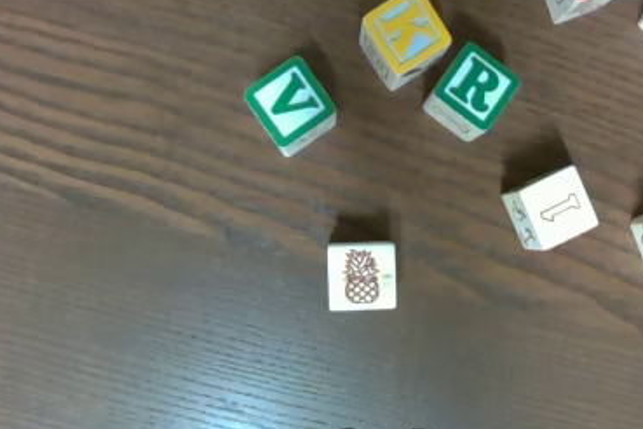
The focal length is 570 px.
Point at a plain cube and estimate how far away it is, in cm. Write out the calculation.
Position in the image: (553, 215)
Endpoints: (516, 226), (586, 195)
Size in pixels = sqrt((586 - 516)^2 + (226 - 195)^2) = 77 px
Real size: about 3.4 cm
Depth = focal length * real size / size in pixels = 570 * 3.4 / 77 = 25.2 cm
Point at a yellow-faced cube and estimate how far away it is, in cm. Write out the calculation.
Position in the image: (405, 35)
Endpoints: (382, 4), (423, 68)
Size in pixels = sqrt((423 - 382)^2 + (68 - 4)^2) = 76 px
Real size: about 3.3 cm
Depth = focal length * real size / size in pixels = 570 * 3.3 / 76 = 24.8 cm
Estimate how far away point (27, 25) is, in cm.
26.3
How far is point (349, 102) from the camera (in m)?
0.278
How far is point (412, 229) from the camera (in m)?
0.283
